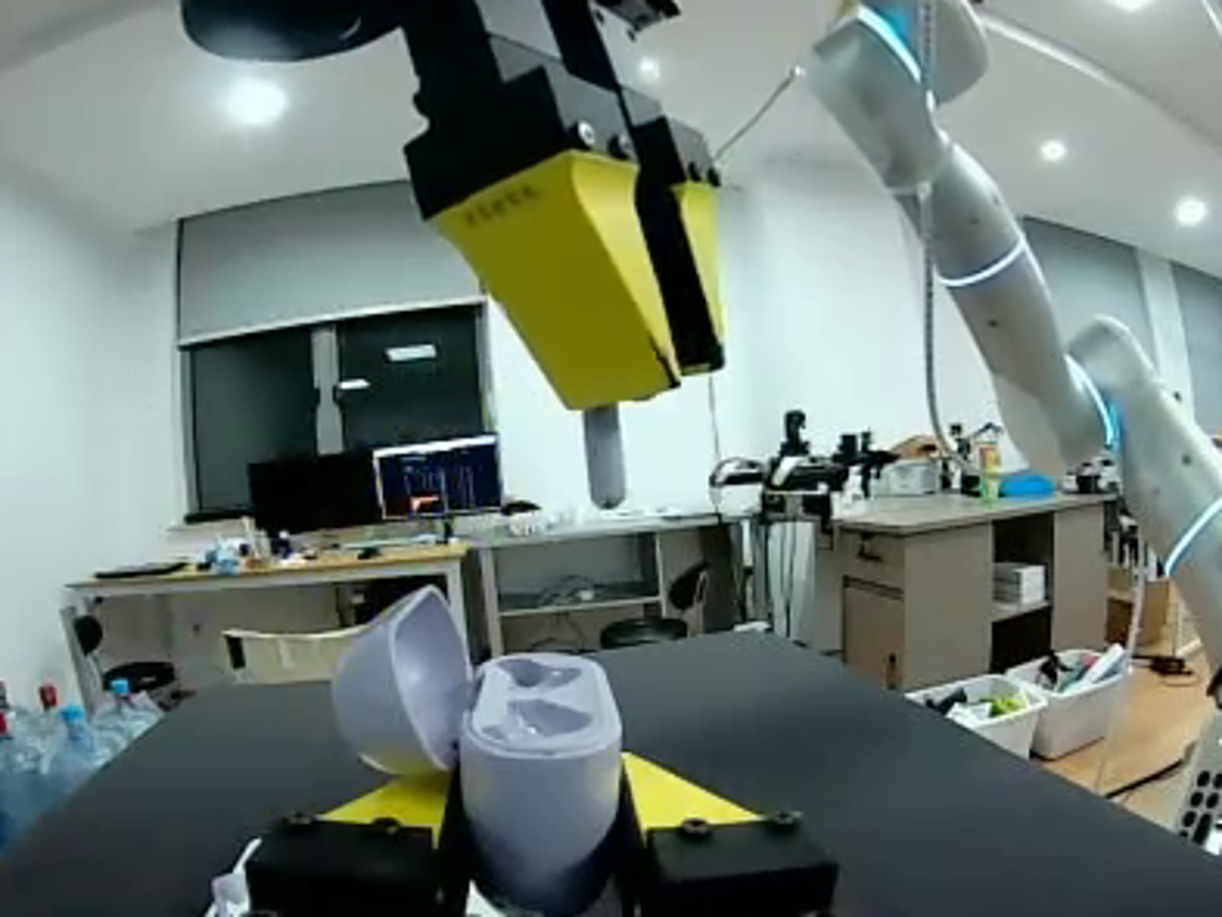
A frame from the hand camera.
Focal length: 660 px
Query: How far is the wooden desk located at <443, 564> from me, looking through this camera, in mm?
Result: Around 2198 mm.
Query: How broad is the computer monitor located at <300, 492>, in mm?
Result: Around 309 mm.
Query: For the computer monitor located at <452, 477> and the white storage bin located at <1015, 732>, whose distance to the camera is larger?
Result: The computer monitor.
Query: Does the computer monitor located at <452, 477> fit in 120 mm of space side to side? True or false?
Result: False.
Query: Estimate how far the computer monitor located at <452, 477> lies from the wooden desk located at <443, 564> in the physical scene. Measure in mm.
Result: Around 554 mm.
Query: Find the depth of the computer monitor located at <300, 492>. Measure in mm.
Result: Around 2583 mm.
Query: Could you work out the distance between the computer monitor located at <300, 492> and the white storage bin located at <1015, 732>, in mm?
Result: Around 2625 mm.
